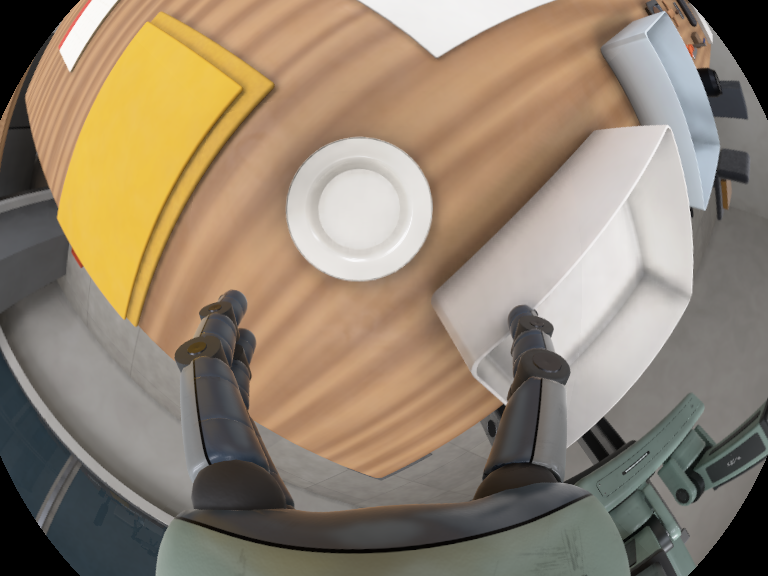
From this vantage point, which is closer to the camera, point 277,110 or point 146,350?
point 277,110

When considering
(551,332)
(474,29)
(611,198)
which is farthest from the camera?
(474,29)

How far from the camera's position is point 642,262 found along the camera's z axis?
24.9cm

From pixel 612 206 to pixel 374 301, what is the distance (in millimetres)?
218

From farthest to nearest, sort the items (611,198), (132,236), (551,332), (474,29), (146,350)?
1. (146,350)
2. (132,236)
3. (474,29)
4. (611,198)
5. (551,332)

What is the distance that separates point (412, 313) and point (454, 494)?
292.6cm

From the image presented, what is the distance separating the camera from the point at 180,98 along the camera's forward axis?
134 mm

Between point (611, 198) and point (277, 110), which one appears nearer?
point (611, 198)

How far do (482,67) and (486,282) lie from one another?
20.8 centimetres

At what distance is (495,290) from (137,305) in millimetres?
391

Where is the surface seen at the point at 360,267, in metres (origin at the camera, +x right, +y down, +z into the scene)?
(-0.020, -0.017, 0.212)

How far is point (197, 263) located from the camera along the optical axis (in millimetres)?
209

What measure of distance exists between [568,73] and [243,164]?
36.7 centimetres

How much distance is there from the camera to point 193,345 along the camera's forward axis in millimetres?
64

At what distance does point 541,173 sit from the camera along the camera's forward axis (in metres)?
0.205

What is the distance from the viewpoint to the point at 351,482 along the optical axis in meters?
1.702

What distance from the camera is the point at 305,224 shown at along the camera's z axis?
0.638 feet

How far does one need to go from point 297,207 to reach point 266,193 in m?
0.038

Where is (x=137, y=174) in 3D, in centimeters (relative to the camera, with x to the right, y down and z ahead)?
(-25.5, -11.8, 15.2)

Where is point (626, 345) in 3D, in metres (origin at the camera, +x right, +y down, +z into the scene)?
(0.345, 0.082, 0.234)

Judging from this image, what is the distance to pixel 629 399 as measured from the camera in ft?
5.158

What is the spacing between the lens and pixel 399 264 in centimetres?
21.3
